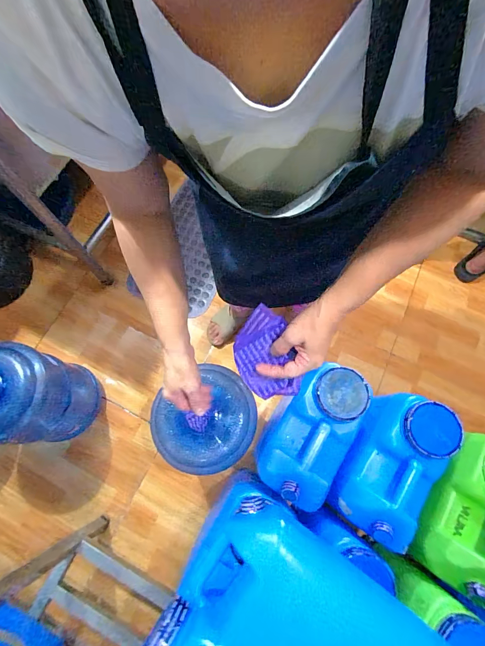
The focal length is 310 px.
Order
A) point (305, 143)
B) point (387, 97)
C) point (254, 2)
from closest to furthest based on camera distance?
point (254, 2), point (387, 97), point (305, 143)

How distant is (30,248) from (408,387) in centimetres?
149.0

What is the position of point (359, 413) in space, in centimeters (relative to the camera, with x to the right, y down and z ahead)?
(25.6, 19.7, 69.0)

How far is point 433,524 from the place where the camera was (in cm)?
67.7

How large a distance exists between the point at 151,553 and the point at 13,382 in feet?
2.215

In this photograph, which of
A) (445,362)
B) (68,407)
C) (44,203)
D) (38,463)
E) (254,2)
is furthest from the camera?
(445,362)

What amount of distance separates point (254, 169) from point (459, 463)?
2.597 ft

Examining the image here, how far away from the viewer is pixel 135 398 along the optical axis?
1100mm

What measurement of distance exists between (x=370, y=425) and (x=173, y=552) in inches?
28.91

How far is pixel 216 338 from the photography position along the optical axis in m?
1.143

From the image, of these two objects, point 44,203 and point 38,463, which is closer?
point 44,203

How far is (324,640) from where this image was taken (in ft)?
1.507

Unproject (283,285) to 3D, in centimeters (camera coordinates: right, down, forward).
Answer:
(10.0, -9.3, 76.3)

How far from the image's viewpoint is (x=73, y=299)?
48.27 inches

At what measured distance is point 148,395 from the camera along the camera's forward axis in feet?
3.656

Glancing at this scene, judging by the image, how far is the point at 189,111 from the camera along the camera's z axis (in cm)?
21.3

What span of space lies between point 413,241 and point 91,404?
1.049 m

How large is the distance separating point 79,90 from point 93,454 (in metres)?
1.135

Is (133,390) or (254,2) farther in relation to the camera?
(133,390)

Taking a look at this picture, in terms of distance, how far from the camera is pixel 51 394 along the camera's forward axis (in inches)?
32.56

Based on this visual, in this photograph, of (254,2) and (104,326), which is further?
(104,326)

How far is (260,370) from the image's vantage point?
1.458 ft

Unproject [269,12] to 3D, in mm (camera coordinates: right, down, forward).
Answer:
(14, -161, 159)
